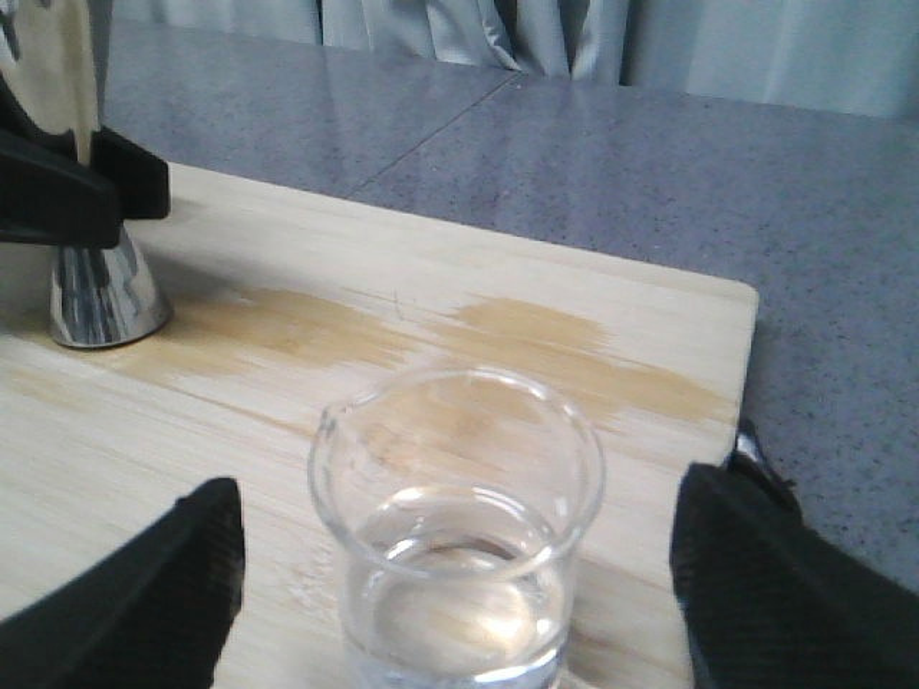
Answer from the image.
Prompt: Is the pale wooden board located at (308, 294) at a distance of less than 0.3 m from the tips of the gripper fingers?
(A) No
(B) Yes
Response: B

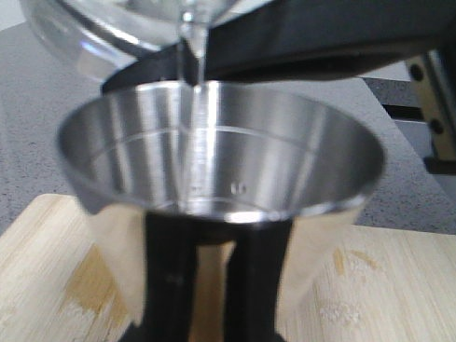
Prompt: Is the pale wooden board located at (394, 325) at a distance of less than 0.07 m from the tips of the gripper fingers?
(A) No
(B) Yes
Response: A

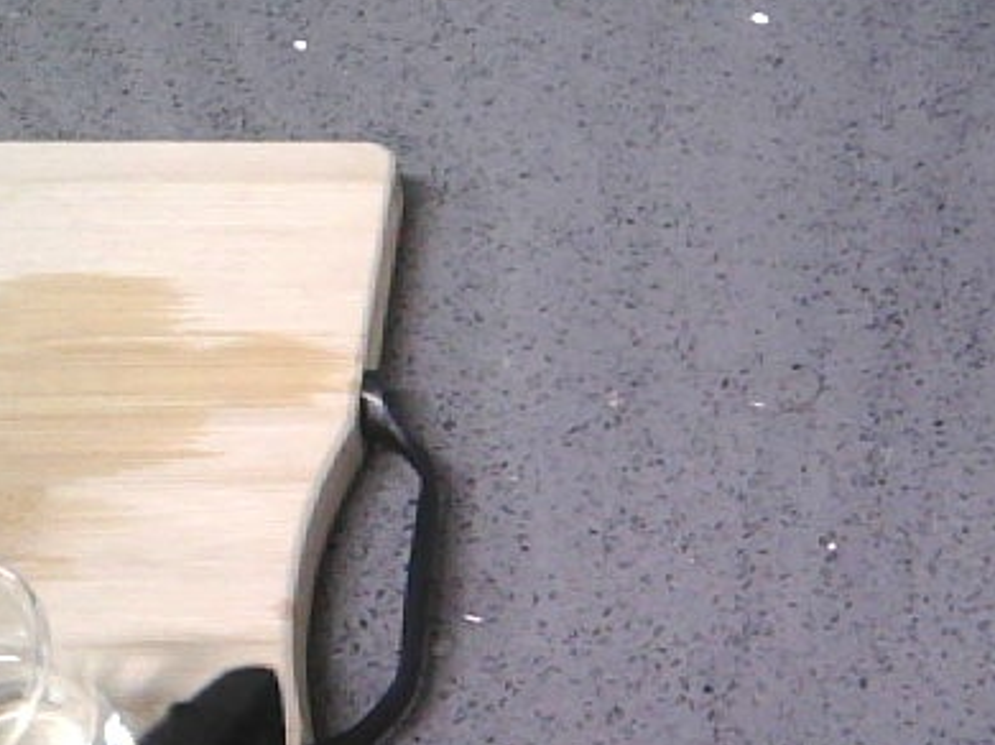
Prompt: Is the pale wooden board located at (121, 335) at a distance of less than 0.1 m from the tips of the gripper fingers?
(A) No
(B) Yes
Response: A

